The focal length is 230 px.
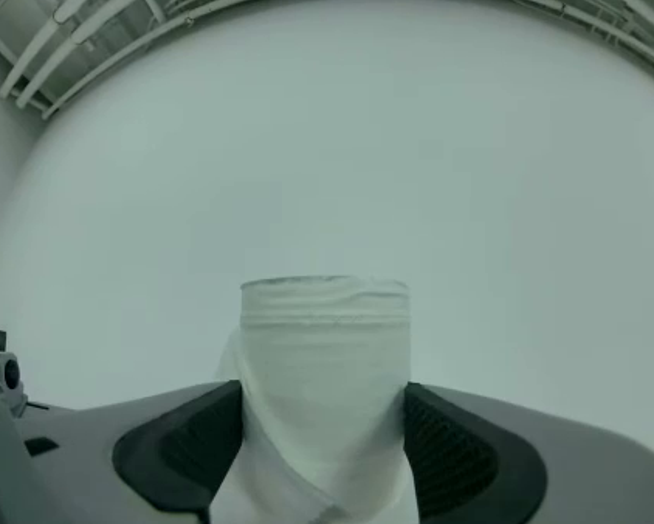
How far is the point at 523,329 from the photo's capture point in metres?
0.230

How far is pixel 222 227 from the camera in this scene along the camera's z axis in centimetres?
30.6

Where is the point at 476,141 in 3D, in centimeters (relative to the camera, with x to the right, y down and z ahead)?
(23.8, -19.2, 31.6)

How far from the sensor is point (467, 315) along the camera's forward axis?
24.5 cm

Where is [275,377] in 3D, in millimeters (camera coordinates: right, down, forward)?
(-19, 42, 78)

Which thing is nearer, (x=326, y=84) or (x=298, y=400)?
(x=298, y=400)

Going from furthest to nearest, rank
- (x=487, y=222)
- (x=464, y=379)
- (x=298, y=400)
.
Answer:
(x=487, y=222) > (x=464, y=379) > (x=298, y=400)

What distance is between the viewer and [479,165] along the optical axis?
0.302 metres

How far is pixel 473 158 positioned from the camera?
0.306 m

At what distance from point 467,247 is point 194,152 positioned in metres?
0.431

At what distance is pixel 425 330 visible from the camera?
247 millimetres

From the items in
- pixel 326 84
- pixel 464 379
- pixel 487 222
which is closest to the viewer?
pixel 464 379

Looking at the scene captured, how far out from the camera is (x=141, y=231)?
31.5cm

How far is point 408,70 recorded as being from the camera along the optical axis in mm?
362

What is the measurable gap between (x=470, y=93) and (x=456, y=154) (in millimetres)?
177

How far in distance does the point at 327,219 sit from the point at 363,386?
0.241m

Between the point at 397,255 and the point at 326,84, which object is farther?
the point at 326,84

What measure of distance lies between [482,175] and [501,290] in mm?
168

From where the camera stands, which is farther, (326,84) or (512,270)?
(326,84)

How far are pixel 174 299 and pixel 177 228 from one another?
106mm

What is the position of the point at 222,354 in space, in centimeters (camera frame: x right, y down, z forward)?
(-13.1, 11.5, 26.4)

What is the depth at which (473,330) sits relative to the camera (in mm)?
239
